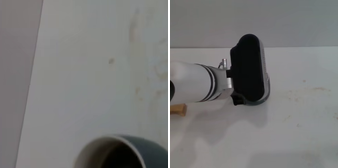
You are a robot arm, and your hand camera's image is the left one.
Hey, which is nearer the camera, the point at (22, 112) or the grey cup at (129, 162)?
Answer: grey cup at (129, 162)
Is it the point at (160, 85) or the point at (63, 109) that's closer to the camera?
Answer: point at (160, 85)
Estimate depth: the point at (104, 39). In centimeters, please. Leave out the unit.
Answer: 41.1
The point at (82, 38) or the point at (157, 162), farther from camera?
Answer: point at (82, 38)
Camera-to-point at (21, 135) range? In centimeters, please. Leave out the unit.
Answer: 45.6
Give me the direct distance from the point at (157, 162) to the grey cup at (129, 162). In centimeters, please. Leave out the unit.
Answer: 5.1
